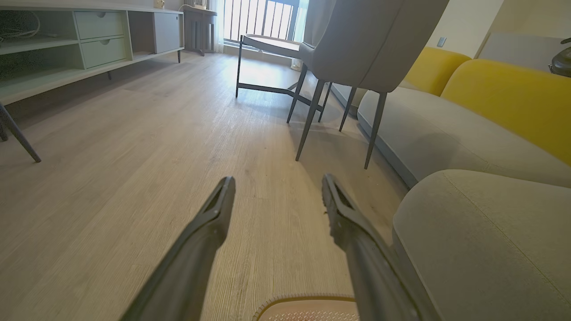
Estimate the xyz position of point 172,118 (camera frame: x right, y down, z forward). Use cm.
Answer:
(-65.8, -20.2, 128.2)

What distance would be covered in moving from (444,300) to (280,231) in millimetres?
451

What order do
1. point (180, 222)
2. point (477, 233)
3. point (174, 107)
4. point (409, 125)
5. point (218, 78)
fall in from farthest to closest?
point (218, 78)
point (174, 107)
point (409, 125)
point (180, 222)
point (477, 233)

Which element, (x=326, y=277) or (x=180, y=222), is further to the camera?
(x=180, y=222)

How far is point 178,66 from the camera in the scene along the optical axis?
2.35 meters

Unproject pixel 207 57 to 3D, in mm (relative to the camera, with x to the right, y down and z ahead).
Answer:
(-1064, -1325, 3013)

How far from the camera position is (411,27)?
31.33 inches

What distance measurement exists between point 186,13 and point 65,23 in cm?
229.9

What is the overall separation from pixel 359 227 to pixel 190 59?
3204 mm

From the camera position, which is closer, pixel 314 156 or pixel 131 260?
pixel 131 260

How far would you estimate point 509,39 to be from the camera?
1.58 m

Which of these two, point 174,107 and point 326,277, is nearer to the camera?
point 326,277

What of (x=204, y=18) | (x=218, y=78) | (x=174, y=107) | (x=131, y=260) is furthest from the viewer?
(x=204, y=18)

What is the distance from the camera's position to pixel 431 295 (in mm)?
484

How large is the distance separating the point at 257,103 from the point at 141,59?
968mm

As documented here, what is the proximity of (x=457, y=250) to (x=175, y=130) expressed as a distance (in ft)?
4.06

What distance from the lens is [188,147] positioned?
3.463 feet

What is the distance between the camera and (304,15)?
3289 mm

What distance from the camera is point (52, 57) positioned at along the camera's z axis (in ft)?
3.76

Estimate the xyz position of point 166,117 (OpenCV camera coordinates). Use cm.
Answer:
(-69.6, -21.2, 127.8)

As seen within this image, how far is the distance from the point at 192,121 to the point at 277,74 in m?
1.73

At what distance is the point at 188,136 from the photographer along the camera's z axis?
1.14 m

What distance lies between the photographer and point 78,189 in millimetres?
721
